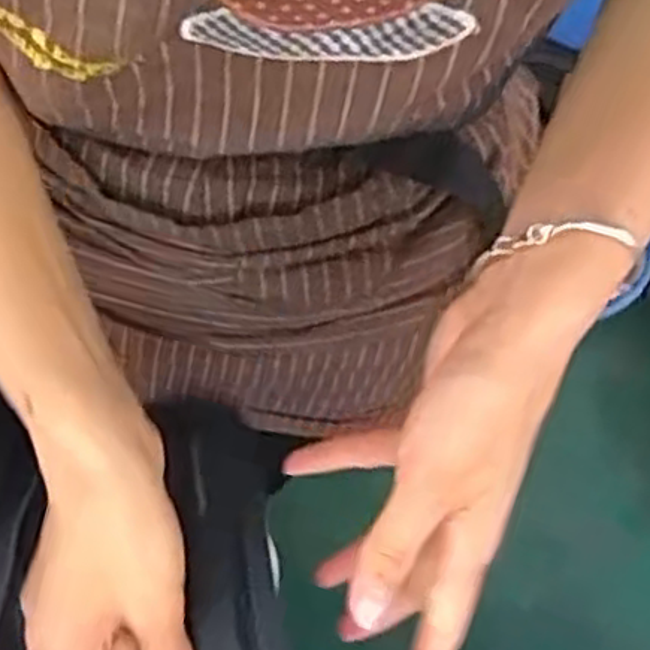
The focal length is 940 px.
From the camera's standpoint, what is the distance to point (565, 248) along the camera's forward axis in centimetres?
32.3

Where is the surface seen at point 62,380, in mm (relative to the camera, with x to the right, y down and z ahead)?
(-93, 20, 325)

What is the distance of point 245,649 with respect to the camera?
0.368m

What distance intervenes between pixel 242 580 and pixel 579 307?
0.559 ft

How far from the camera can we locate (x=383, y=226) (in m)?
0.445

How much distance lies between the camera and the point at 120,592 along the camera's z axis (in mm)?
321

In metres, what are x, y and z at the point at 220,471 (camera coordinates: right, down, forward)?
(-0.046, 0.064, 0.402)

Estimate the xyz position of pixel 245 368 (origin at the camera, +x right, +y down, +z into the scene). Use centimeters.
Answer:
(-4.7, 2.6, 54.7)

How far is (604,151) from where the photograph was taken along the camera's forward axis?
33.6cm

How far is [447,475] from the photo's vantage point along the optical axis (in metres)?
0.312

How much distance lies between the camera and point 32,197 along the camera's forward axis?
1.136 ft

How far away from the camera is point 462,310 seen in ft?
1.126

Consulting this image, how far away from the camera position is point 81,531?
0.321 meters
